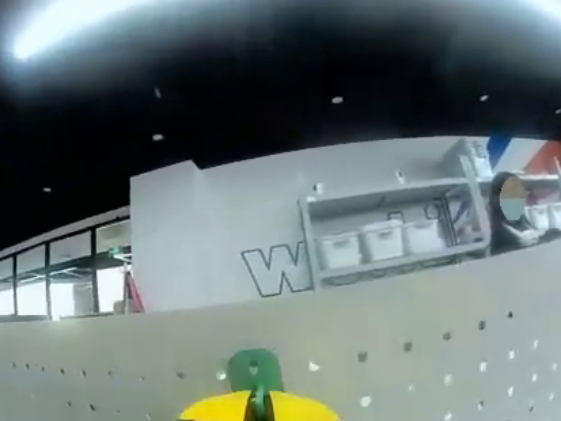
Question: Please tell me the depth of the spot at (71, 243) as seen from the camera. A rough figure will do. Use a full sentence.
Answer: The z-distance from the camera to the spot at (71, 243) is 11 feet.

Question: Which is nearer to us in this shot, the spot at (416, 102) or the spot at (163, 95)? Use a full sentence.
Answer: Of the spot at (416, 102) and the spot at (163, 95), the shallower in depth is the spot at (163, 95).

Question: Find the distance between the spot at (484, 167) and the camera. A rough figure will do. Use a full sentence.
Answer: In camera coordinates, the spot at (484, 167) has a depth of 7 feet.

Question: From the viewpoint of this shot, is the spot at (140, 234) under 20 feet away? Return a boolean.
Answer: True

